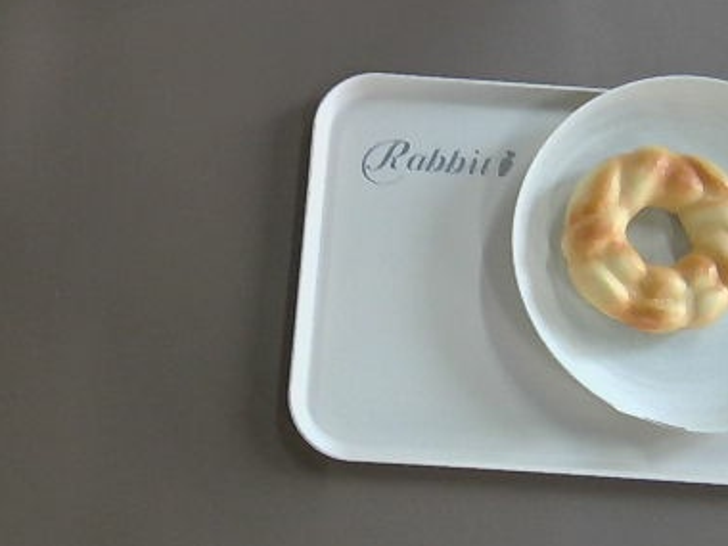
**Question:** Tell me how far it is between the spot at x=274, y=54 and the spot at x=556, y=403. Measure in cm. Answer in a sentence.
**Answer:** The Euclidean distance from the spot at x=274, y=54 to the spot at x=556, y=403 measures 25.6 cm.

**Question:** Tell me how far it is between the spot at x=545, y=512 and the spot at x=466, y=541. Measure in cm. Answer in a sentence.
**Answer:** The Euclidean distance from the spot at x=545, y=512 to the spot at x=466, y=541 measures 4.4 cm.

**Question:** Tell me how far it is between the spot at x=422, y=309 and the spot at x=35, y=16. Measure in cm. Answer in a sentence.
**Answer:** The Euclidean distance from the spot at x=422, y=309 to the spot at x=35, y=16 measures 28.3 cm.

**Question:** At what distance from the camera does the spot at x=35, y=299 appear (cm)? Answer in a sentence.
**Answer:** The estimated depth of the spot at x=35, y=299 from the camera is 48.3 cm.

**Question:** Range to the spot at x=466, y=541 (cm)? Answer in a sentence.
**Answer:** Relative to the camera, the spot at x=466, y=541 sits at a depth of 46.1 cm.

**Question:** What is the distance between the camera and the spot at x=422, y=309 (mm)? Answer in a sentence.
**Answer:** The spot at x=422, y=309 appears at a camera distance of 490 mm.

